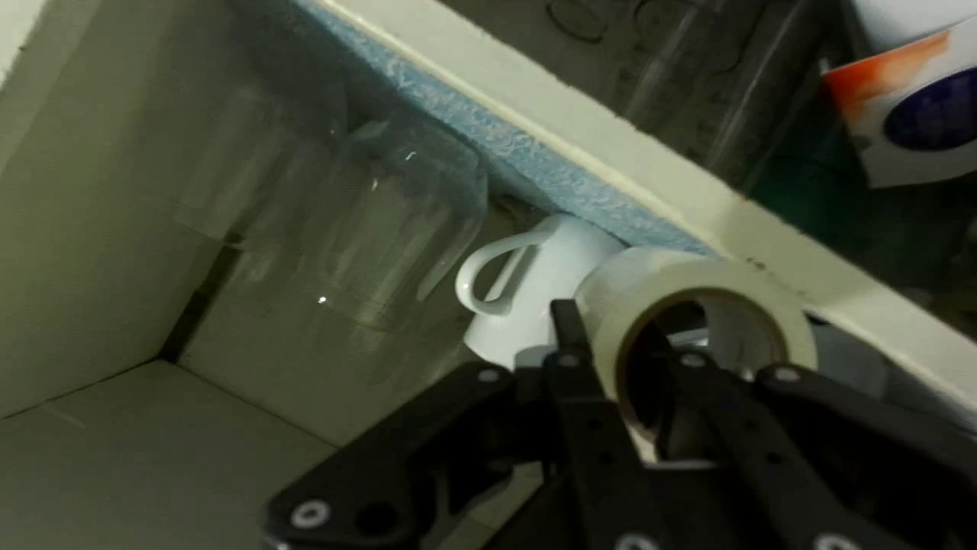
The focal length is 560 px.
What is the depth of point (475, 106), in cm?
22.7
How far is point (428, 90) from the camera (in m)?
0.244
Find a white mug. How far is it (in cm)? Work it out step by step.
Location: (565, 247)
Edges: (474, 351), (572, 217)
Size in pixels = sqrt((572 - 474)^2 + (351 - 217)^2) = 166 px
Actual size ≈ 9.7 cm
Distance = focal length * actual size / size in pixels = 560 * 9.7 / 166 = 32.7 cm
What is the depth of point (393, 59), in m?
0.227
